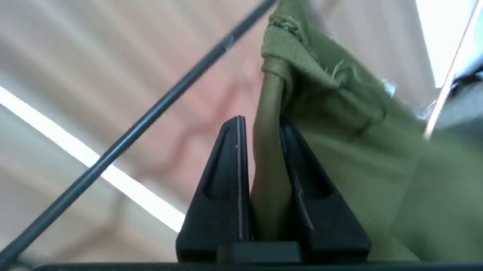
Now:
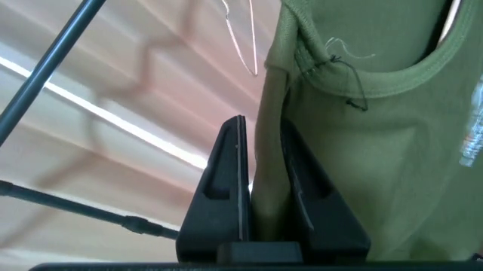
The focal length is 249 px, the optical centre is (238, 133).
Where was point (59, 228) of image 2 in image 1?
out of view
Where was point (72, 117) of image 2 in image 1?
[104, 194]
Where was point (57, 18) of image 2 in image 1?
[116, 107]
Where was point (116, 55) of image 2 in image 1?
[156, 140]
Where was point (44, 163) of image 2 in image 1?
[64, 238]
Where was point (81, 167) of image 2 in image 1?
[97, 244]
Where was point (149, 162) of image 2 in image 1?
[163, 244]
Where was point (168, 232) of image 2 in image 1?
out of view
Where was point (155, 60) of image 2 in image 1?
[189, 148]
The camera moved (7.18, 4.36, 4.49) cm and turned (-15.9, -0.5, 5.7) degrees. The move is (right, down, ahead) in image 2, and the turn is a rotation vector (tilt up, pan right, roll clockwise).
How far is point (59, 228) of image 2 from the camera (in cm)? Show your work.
In image 1: out of view, so can't triangulate
Estimated depth: about 62.3 cm
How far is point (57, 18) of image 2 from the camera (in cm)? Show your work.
In image 1: (116, 107)
Lens distortion: small
Corrected for the turn = (116, 107) rotated by (15.9, 0.5, -5.7) degrees = (105, 47)
Shift in x = 105 - 57 = 48 px
Pixels from centre = 105 - 238 = -133 px
Depth = (focal length * move right - pixels from centre * move ahead) / shift = (249 * 7.18 - (-133) * 4.49) / 48 = (1787.82 - (-597.17)) / 48 = 2384.99 / 48 = 49.7 cm
